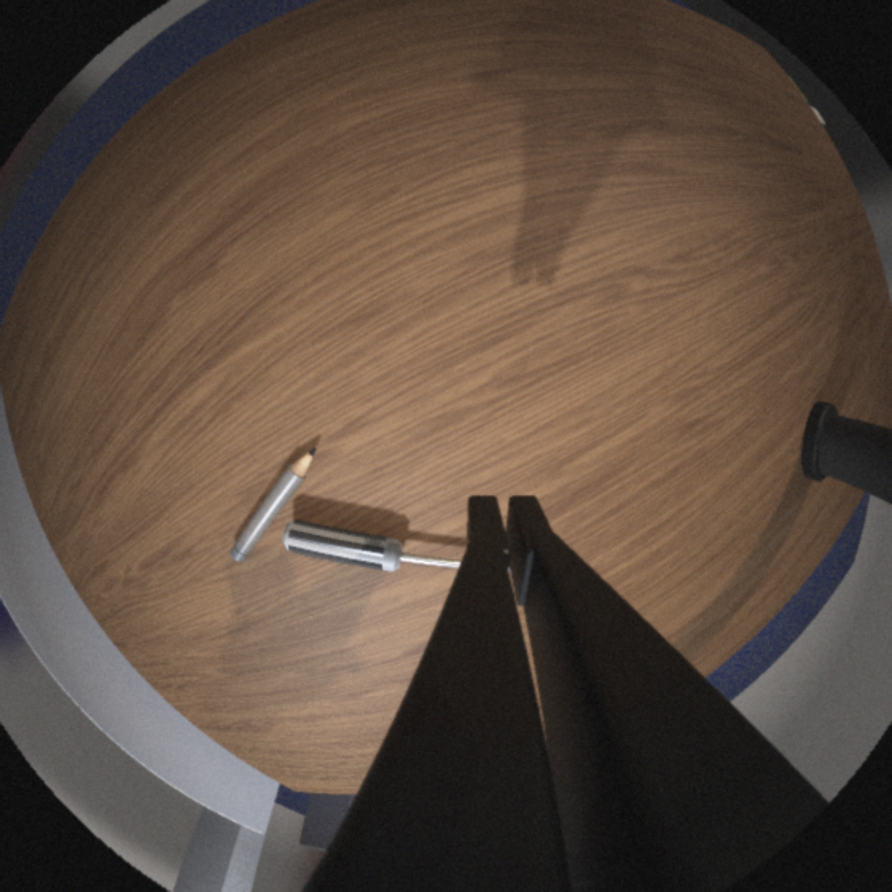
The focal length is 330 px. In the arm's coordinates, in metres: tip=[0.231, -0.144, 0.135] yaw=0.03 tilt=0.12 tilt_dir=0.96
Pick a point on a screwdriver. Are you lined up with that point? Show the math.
Screwdriver: pixel (352, 547)
Going straight down, the gripper lands at: (468, 451)
Offset right in the picture ≈ -0.066 m
Offset up in the picture ≈ -0.050 m
Picture right, in the arm's axes = (cos(yaw), sin(yaw)) = (cos(0.03), sin(0.03)) = (1.000, 0.030)
Picture up, in the arm's axes = (-sin(yaw), cos(yaw)) = (-0.030, 1.000)
Move = offset right × picture right + offset up × picture up = -0.066 × (1.000, 0.030) + (-0.050) × (-0.030, 1.000) = (-0.065, -0.052) m
New position = tip + move = (0.231, -0.144) + (-0.065, -0.052) = (0.166, -0.196) m
Length of the move = √((-0.065)² + (-0.052)²) = 0.083 m
Lined up (within 0.02 m)? 0.083 ≥ 0.02, so no
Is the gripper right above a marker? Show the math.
Marker: pixel (271, 507)
Going straight down, the gripper lands at: (468, 451)
Offset right in the picture ≈ -0.117 m
Offset up in the picture ≈ -0.031 m
Picture right, in the arm's axes = (cos(yaw), sin(yaw)) = (cos(0.03), sin(0.03)) = (1.000, 0.030)
Picture up, in the arm's axes = (-sin(yaw), cos(yaw)) = (-0.030, 1.000)
Move = offset right × picture right + offset up × picture up = -0.117 × (1.000, 0.030) + (-0.031) × (-0.030, 1.000) = (-0.116, -0.035) m
New position = tip + move = (0.231, -0.144) + (-0.116, -0.035) = (0.115, -0.179) m
Length of the move = √((-0.116)² + (-0.035)²) = 0.121 m
Lined up (within 0.02 m)? 0.121 ≥ 0.02, so no
